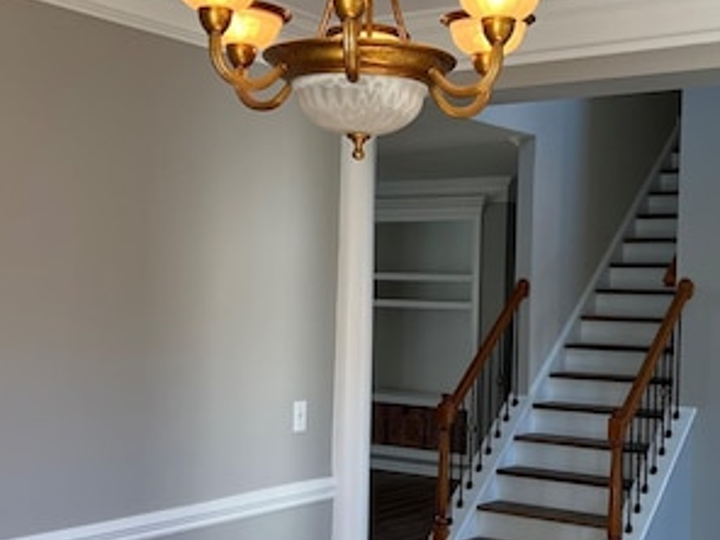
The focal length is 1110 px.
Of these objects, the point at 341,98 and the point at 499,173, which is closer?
the point at 341,98

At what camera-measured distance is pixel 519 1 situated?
189 centimetres

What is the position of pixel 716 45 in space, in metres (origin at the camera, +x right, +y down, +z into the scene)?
(1.14, -0.72, 3.50)

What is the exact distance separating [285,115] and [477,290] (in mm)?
4951

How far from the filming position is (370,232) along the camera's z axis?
14.4ft

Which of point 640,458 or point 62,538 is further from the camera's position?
point 640,458

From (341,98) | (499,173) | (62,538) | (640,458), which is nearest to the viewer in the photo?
(341,98)

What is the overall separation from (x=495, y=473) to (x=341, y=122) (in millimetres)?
4812

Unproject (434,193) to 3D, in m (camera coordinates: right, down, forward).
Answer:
(0.62, -0.63, 9.15)

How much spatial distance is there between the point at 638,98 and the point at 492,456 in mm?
3088

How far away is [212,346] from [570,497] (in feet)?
10.3

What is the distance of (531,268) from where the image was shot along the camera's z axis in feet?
22.8

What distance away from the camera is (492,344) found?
22.3 ft

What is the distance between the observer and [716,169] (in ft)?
20.5

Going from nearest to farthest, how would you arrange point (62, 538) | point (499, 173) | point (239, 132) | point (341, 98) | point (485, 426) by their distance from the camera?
point (341, 98) → point (62, 538) → point (239, 132) → point (485, 426) → point (499, 173)

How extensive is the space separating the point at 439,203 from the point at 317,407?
5045 millimetres

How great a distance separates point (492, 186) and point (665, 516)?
3.57 meters

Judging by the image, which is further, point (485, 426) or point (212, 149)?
point (485, 426)

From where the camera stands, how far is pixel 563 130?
726 cm

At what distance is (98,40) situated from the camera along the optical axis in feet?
11.4

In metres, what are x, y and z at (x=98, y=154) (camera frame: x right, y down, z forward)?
(-0.80, -0.35, 3.45)

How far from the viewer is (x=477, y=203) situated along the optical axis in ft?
29.3

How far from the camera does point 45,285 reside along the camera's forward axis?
329 cm
